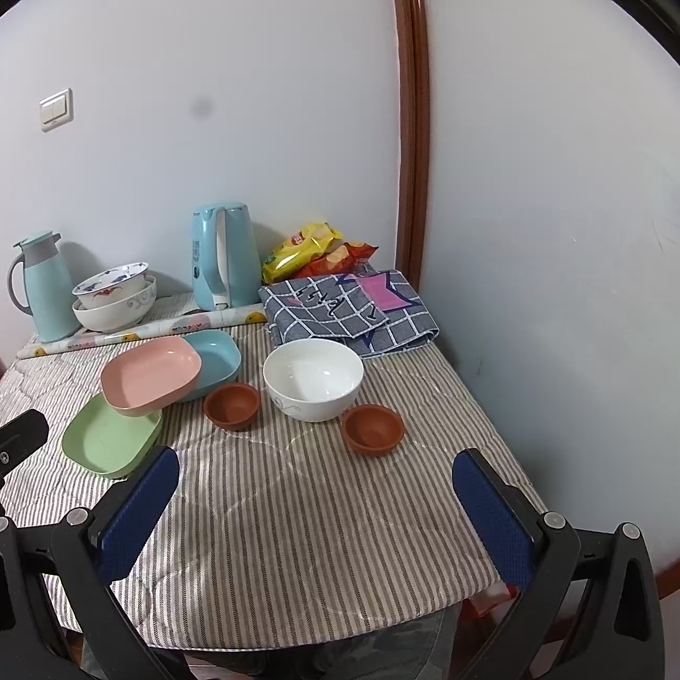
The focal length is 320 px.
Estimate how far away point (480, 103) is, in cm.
37.3
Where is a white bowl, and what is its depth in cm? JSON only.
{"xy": [313, 377], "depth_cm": 43.3}
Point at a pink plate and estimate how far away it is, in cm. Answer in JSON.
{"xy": [150, 377], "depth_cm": 41.7}
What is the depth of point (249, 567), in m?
0.25
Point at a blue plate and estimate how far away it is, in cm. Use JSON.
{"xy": [218, 361], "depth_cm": 48.9}
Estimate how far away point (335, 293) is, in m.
0.55
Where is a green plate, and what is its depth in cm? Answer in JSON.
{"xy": [111, 442], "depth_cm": 35.7}
